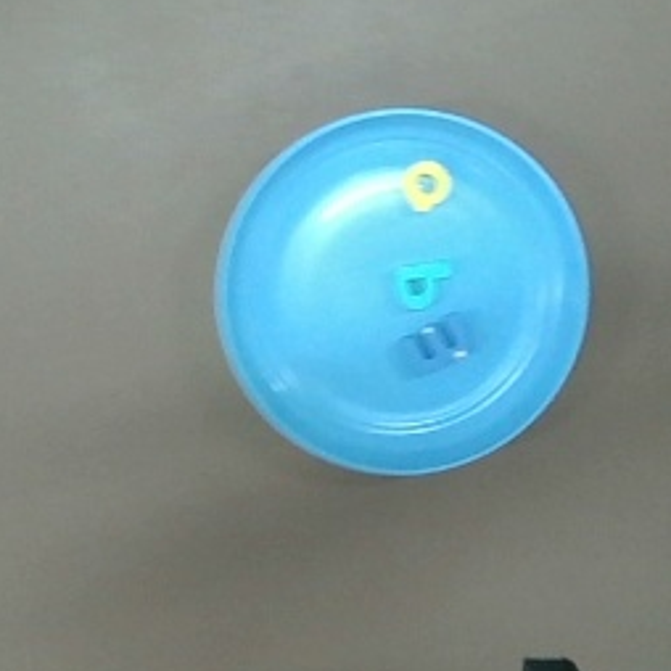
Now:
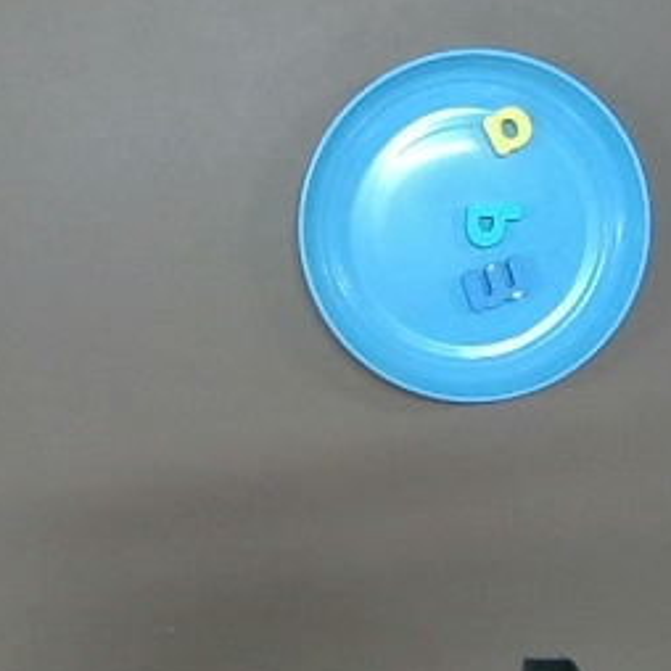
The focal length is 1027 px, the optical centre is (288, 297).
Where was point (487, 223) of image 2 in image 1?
[417, 285]
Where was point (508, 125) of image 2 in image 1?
[425, 180]
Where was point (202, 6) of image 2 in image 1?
[90, 104]
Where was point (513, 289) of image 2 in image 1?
[455, 348]
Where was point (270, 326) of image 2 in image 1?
[212, 419]
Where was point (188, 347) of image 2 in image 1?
[133, 452]
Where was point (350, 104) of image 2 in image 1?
[254, 188]
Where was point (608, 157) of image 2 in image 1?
[534, 200]
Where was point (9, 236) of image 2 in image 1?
out of view
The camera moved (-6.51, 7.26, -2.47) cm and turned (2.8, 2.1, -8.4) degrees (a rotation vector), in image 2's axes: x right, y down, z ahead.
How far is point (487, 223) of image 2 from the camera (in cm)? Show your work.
In image 1: (417, 285)
Lens distortion: small
Corrected for the turn = (417, 285) rotated by (-2.8, -2.1, 8.4) degrees = (376, 351)
Shift in y = 351 - 223 = 128 px
Pixels from centre = 351 - 297 = 54 px
Depth = (focal length · move down - pixels from centre · move ahead) / shift = (1027 · 7.26 - 54 · (-2.47)) / 128 = (7456.02 - (-133.38)) / 128 = 7589.4 / 128 = 59.3 cm
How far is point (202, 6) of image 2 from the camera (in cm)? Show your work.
In image 1: (90, 104)
Lens distortion: small
Corrected for the turn = (90, 104) rotated by (-2.8, -2.1, 8.4) degrees = (79, 125)
Shift in x = 79 - 202 = -123 px
Pixels from centre = 79 - 288 = -209 px
Depth = (focal length · move right - pixels from centre · move ahead) / shift = (1027 · (-6.51) - (-209) · (-2.47)) / (-123) = (-6685.77 - 516.23) / (-123) = -7202 / (-123) = 58.6 cm
